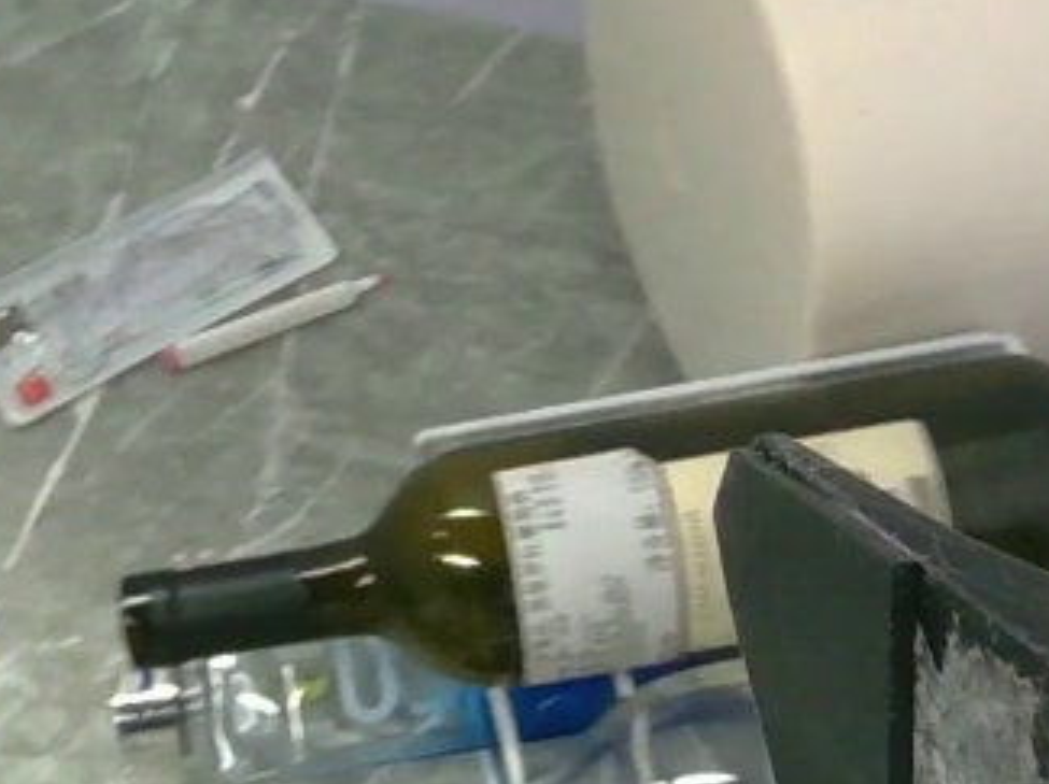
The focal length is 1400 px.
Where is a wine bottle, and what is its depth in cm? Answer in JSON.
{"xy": [537, 556], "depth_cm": 39.4}
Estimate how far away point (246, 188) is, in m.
0.71
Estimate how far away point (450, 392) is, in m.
0.64
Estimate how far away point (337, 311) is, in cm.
66.3
